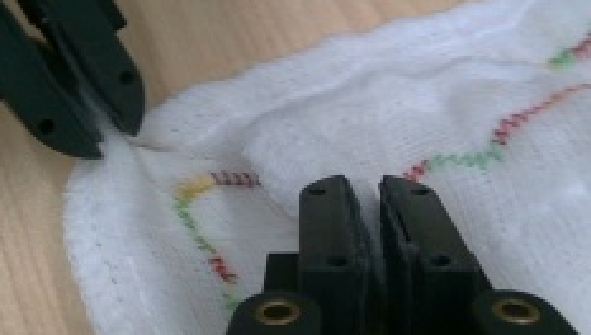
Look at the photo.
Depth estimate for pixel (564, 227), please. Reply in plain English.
The camera depth at pixel (564, 227) is 104 mm.

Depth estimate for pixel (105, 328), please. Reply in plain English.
The camera depth at pixel (105, 328) is 91 mm.

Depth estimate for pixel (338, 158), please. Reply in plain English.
The camera depth at pixel (338, 158) is 107 mm.

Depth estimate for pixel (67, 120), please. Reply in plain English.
The camera depth at pixel (67, 120) is 107 mm.

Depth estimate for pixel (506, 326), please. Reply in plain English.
The camera depth at pixel (506, 326) is 63 mm.

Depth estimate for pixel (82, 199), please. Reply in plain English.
The camera depth at pixel (82, 199) is 102 mm.

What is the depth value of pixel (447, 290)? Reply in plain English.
The estimated depth of pixel (447, 290) from the camera is 71 mm.

